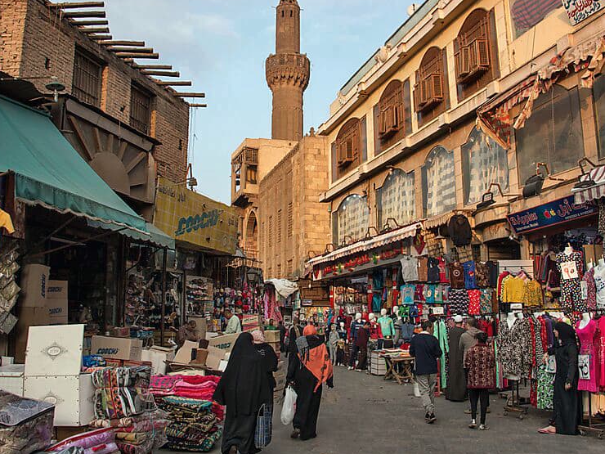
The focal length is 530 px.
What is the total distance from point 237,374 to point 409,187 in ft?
40.7

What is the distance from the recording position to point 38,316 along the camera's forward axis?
795 centimetres

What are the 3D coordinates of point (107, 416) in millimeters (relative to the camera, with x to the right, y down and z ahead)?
(-1861, 1810, 5065)

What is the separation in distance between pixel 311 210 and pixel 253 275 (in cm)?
761

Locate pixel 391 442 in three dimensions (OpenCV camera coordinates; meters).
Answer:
(1.18, 2.87, 7.05)

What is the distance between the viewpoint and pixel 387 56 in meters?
19.3

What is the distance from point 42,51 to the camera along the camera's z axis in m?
11.6

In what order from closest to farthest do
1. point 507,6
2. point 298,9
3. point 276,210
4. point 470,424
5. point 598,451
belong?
point 598,451 < point 470,424 < point 507,6 < point 276,210 < point 298,9

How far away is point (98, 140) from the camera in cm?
1181

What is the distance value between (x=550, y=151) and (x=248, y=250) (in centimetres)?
3162

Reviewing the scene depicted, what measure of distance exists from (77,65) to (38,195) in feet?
23.8

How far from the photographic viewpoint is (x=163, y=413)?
5.87m

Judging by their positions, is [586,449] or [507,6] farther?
[507,6]

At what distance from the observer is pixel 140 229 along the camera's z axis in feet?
30.3

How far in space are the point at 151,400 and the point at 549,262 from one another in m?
8.44

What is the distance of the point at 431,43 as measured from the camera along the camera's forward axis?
16525mm

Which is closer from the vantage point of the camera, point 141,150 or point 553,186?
point 553,186

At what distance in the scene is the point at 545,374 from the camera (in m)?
8.05

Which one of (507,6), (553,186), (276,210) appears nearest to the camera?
(553,186)

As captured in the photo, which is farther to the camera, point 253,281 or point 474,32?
point 253,281

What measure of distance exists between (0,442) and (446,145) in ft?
44.9

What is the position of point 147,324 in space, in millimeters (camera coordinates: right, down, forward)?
(-3999, 2511, 13682)

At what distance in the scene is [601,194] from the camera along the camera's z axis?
8.59 m
